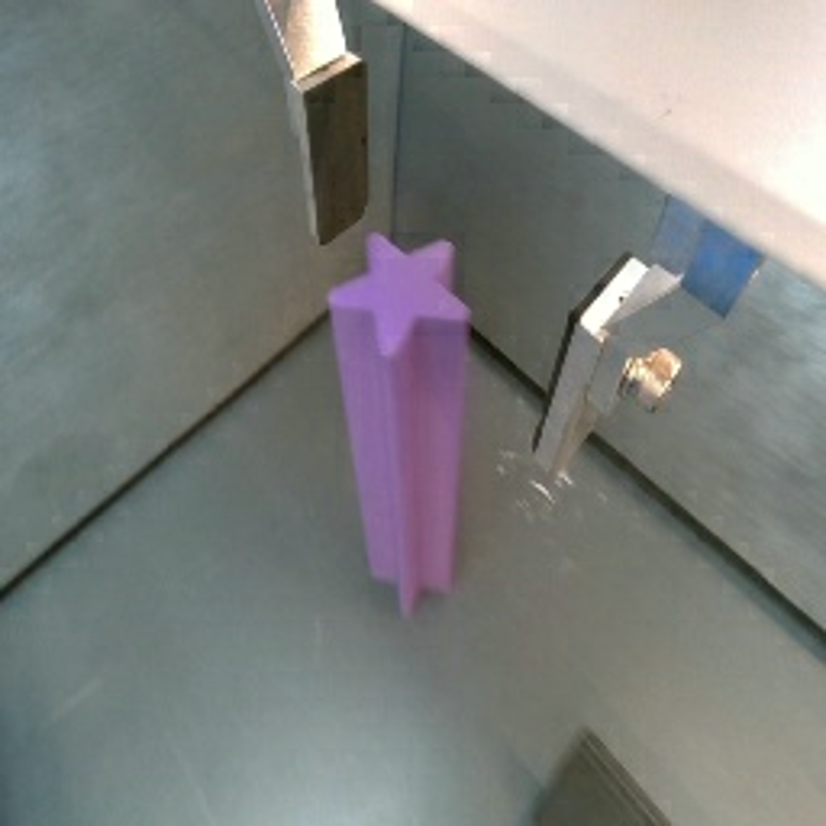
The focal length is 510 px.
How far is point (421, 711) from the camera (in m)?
0.24
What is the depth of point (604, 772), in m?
0.19
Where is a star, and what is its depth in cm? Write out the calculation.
Position in the image: (401, 292)
Edges: (354, 308), (450, 262)
Size in the image = √((450 − 354)² + (308 − 262)²) = 106 px
Real size ≈ 3.4 cm
Distance = focal length × real size ÷ size in the image = 510 × 3.4 ÷ 106 = 16.4 cm
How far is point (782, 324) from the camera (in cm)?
25.4
